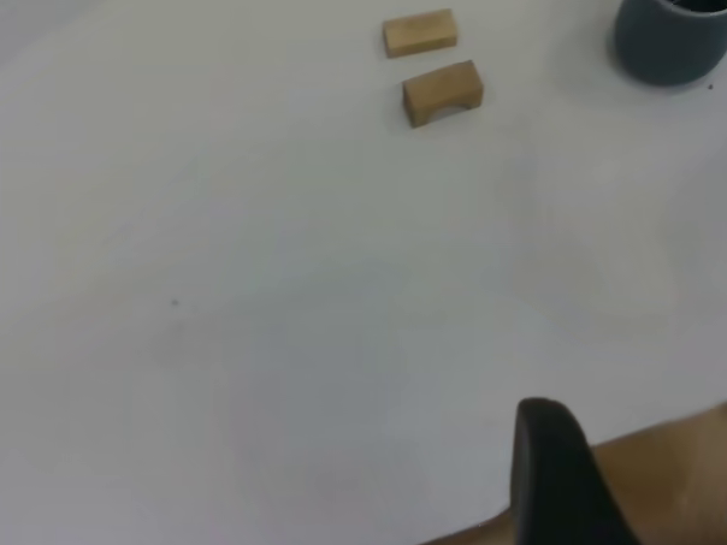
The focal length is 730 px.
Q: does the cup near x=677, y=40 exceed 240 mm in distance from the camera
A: yes
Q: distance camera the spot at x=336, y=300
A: Seen from the camera, the spot at x=336, y=300 lies at a depth of 580 mm.
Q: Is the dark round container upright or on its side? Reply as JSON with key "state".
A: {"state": "upright"}
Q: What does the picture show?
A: A pale tabletop with two small tan blocks and part of a dark round container near the top, and a black gripper finger at the bottom edge.
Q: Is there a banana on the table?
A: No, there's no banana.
